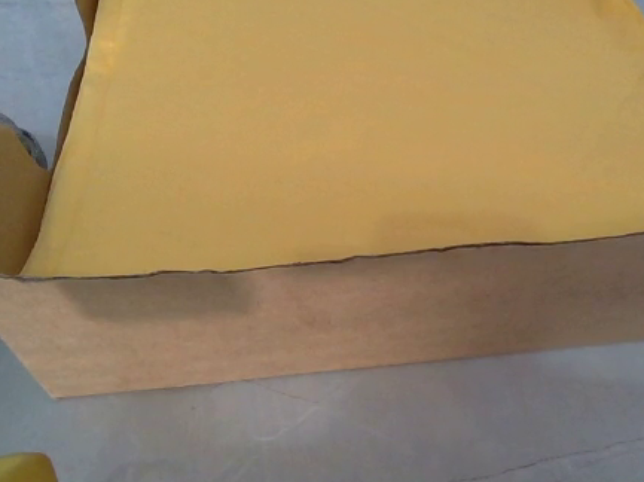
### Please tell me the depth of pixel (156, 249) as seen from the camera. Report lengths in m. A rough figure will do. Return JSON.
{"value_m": 0.16}

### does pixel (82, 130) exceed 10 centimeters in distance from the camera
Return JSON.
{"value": true}

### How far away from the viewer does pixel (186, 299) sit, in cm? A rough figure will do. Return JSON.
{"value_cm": 12}

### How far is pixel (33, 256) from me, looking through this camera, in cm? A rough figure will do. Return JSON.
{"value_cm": 16}

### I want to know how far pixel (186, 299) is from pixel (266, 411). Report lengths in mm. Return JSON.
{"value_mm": 50}

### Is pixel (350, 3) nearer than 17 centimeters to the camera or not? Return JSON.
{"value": false}

